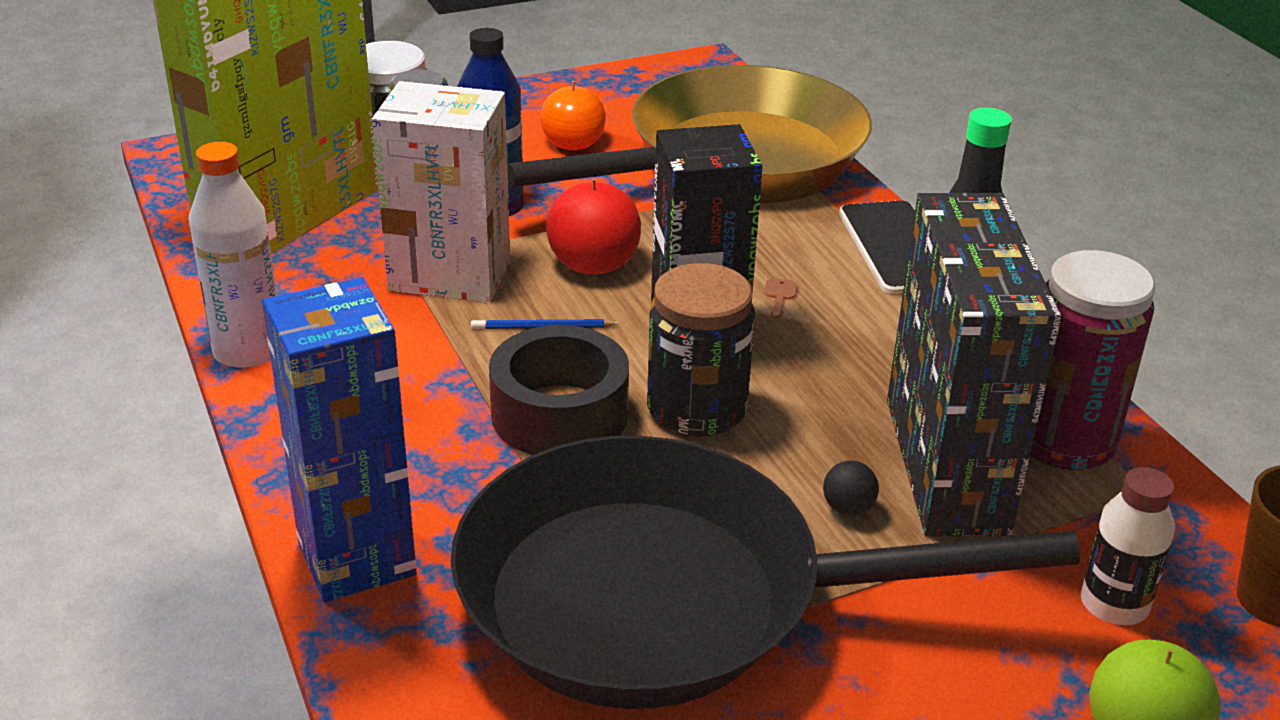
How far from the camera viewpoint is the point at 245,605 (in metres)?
2.223

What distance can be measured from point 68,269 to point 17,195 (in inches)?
13.60

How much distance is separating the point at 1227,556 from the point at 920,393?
24.3cm

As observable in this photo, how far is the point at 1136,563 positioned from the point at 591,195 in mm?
561

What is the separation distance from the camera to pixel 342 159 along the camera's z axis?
1398 millimetres

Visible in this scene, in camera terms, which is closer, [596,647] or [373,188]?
[596,647]

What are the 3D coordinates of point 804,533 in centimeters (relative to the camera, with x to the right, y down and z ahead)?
(11.0, 11.6, 100.6)

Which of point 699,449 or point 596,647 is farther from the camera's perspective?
point 699,449

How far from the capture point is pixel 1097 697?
900 millimetres

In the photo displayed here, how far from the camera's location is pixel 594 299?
130.8 cm

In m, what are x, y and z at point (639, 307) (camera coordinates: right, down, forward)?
(0.000, -0.045, 1.300)

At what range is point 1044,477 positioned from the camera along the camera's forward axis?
1126mm

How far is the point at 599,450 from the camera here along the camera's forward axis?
107.9cm

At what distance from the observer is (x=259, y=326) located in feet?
3.950

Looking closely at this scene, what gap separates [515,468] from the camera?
1.052m

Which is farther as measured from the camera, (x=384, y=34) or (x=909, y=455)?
(x=384, y=34)

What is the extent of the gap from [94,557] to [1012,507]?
166.8cm
